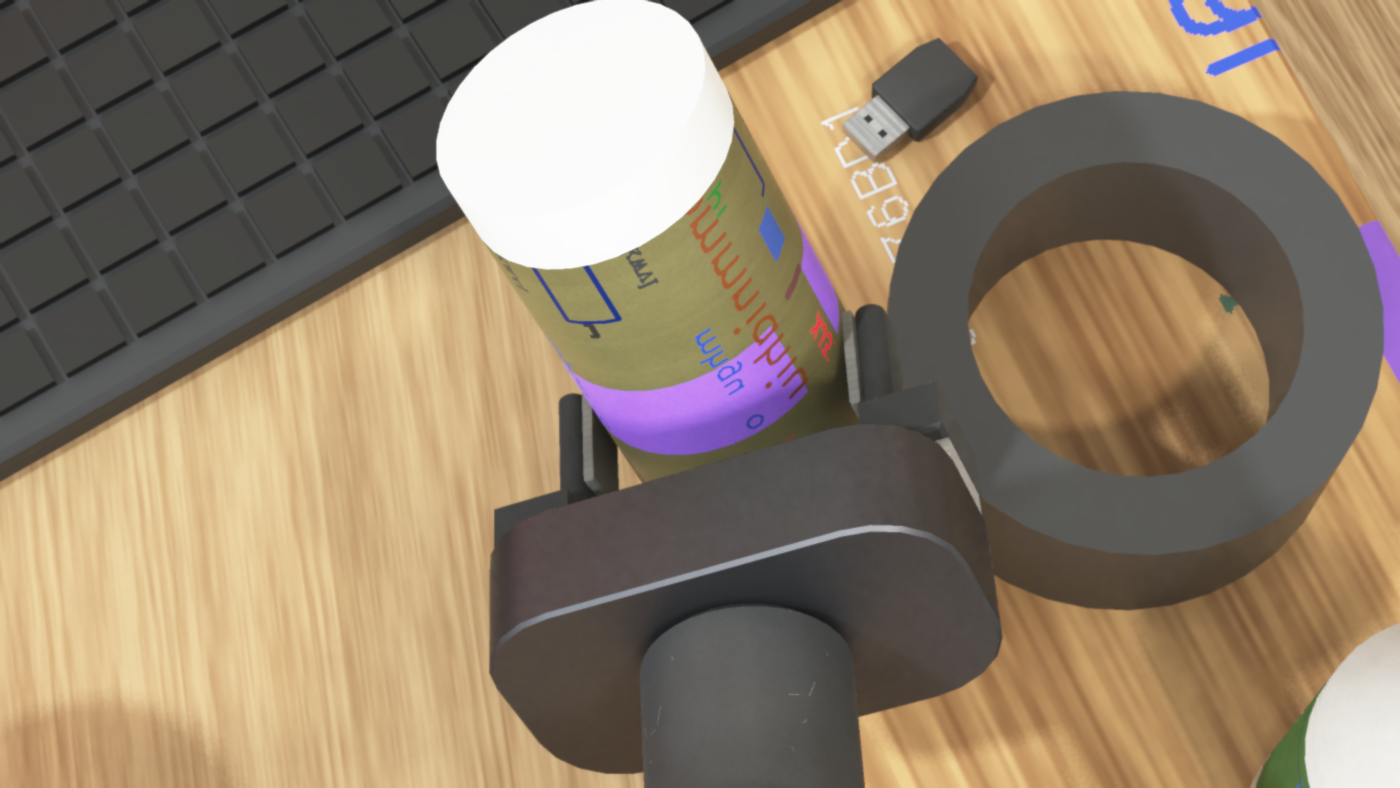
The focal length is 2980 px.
In the real world, how long is the USB stick at pixel (911, 99)? -> about 34 millimeters
Quick one: is the USB stick at pixel (911, 99) under 40 millimeters wide? Yes or no? -> yes
How far is the roll of tape at pixel (1197, 215) from where the picture was taken? -> about 704 millimeters
